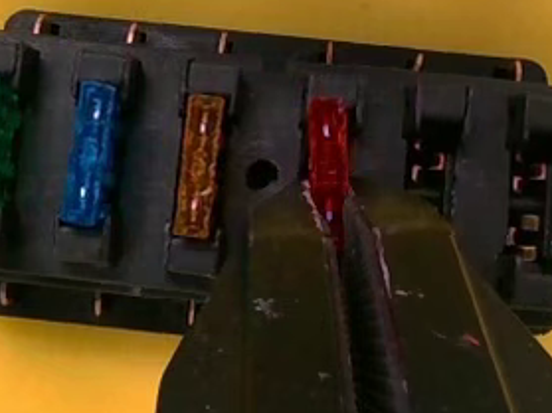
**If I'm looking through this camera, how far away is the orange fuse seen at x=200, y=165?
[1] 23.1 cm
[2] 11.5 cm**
[2] 11.5 cm

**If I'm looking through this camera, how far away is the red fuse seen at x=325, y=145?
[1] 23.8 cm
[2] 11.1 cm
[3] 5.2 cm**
[2] 11.1 cm

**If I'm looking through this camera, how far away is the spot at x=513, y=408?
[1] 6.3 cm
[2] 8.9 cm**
[1] 6.3 cm

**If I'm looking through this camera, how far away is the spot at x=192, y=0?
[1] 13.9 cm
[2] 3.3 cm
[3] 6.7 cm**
[1] 13.9 cm

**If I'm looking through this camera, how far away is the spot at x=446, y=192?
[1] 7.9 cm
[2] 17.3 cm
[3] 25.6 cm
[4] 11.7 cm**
[4] 11.7 cm

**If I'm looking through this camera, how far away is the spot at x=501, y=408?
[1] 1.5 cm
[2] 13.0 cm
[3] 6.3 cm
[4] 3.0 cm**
[3] 6.3 cm

